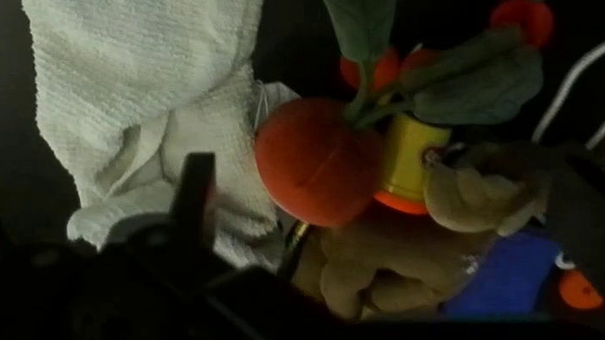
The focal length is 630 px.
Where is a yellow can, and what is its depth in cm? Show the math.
Location: (417, 141)
Edge pixels: (396, 209), (421, 123)
Apparent size = sqrt((421 - 396)^2 + (209 - 123)^2) = 90 px
Real size: about 5.6 cm
Depth = focal length * real size / apparent size = 630 * 5.6 / 90 = 39.2 cm
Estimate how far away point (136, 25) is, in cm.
36.0
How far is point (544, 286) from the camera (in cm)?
45.6
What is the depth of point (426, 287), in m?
0.405
